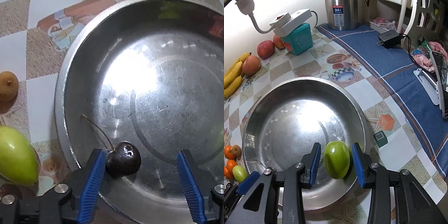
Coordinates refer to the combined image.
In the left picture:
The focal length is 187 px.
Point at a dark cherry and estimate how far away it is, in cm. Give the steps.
Position in the image: (122, 158)
Opposite edges: (112, 150), (135, 173)
Apparent span = sqrt((135 - 112)^2 + (173 - 150)^2) = 33 px
Physical span: about 2.5 cm
Distance = focal length * physical span / apparent span = 187 * 2.5 / 33 = 14.2 cm
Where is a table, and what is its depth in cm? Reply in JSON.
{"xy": [14, 35], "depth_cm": 16.4}
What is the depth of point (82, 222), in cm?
6.5
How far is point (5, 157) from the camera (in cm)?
10.6
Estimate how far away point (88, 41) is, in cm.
14.7
